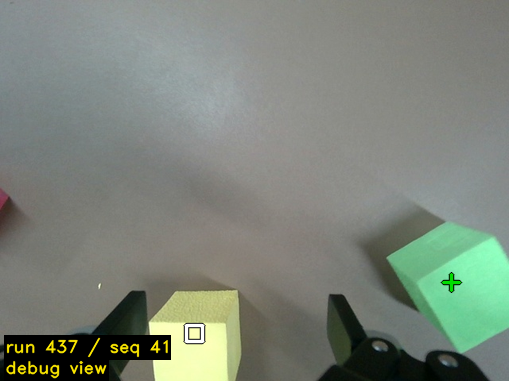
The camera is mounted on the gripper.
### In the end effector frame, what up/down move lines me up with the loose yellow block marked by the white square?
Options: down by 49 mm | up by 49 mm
down by 49 mm

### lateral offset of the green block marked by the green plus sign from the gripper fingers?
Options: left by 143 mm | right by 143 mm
right by 143 mm

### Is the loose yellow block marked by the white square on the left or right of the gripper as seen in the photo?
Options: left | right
left

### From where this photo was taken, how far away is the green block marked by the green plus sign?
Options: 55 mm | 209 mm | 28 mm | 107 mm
209 mm

